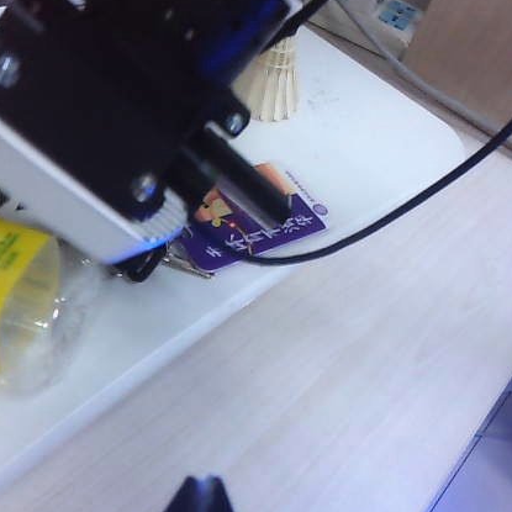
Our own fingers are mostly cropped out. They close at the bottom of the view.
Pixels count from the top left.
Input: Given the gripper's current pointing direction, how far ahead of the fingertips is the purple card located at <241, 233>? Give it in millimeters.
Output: approximately 247 mm
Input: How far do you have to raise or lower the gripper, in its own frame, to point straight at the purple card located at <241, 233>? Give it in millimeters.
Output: down by 68 mm
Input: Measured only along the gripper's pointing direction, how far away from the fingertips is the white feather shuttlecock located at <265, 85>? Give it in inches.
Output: approximately 14.3 in
